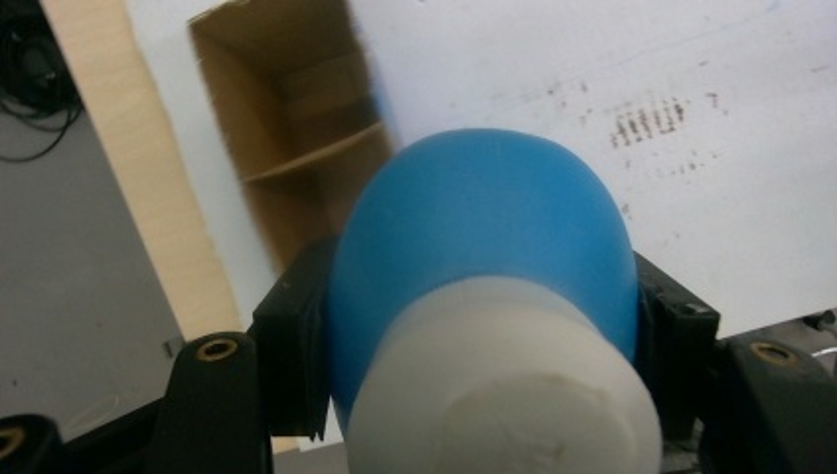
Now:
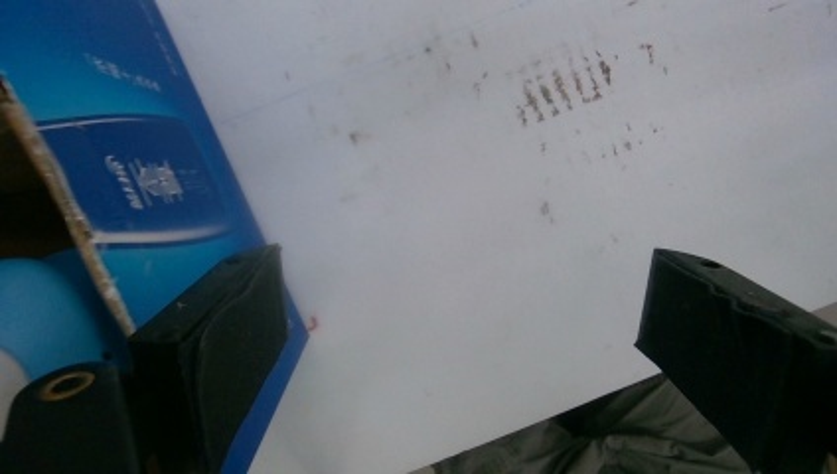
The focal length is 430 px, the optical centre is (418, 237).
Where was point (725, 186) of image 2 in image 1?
[769, 201]
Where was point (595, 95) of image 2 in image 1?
[669, 128]
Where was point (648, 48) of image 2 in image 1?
[713, 96]
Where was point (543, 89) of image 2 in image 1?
[631, 123]
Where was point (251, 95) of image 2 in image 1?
[427, 117]
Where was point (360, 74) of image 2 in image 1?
[502, 106]
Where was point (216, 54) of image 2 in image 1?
[407, 89]
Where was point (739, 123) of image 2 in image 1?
[783, 154]
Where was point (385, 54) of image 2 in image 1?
[521, 93]
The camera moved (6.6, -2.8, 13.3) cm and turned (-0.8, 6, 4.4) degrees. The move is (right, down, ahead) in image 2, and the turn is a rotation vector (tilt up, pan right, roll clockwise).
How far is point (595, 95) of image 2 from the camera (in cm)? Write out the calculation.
Match in image 1: (669, 128)
Lens distortion: small
Without the rotation = (669, 128) rotated by (0.8, -6, -4.4) degrees = (604, 111)
Shift in y = 111 - 95 = 16 px
Pixels from centre = 111 - 237 = -126 px
Depth = (focal length × move down - pixels from centre × move ahead) / shift = (430 × (-2.8) - (-126) × 13.3) / 16 = (-1204 - (-1675.8)) / 16 = 471.8 / 16 = 29.5 cm
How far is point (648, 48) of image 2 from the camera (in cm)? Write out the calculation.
Match in image 1: (713, 96)
Lens distortion: small
Without the rotation = (713, 96) rotated by (0.8, -6, -4.4) degrees = (641, 79)
Shift in y = 79 - 48 = 31 px
Pixels from centre = 79 - 237 = -158 px
Depth = (focal length × move down - pixels from centre × move ahead) / shift = (430 × (-2.8) - (-158) × 13.3) / 31 = (-1204 - (-2101.4)) / 31 = 897.4 / 31 = 28.9 cm
